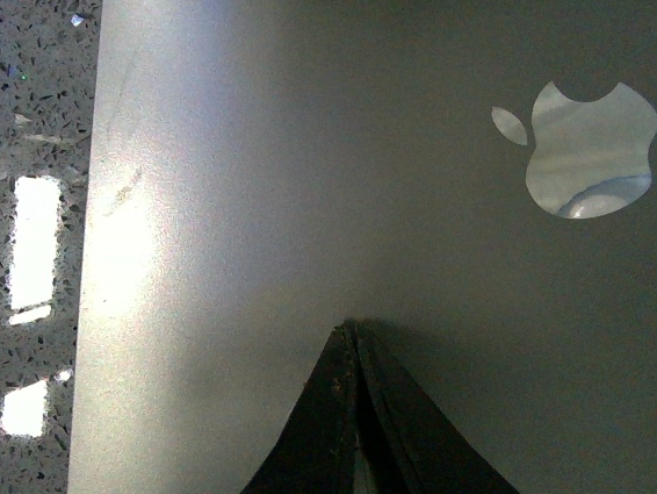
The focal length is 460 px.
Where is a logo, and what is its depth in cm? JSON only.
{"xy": [586, 152], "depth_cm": 10.2}
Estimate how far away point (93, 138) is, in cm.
10.4
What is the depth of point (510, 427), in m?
0.10
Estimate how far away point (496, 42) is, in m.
0.10
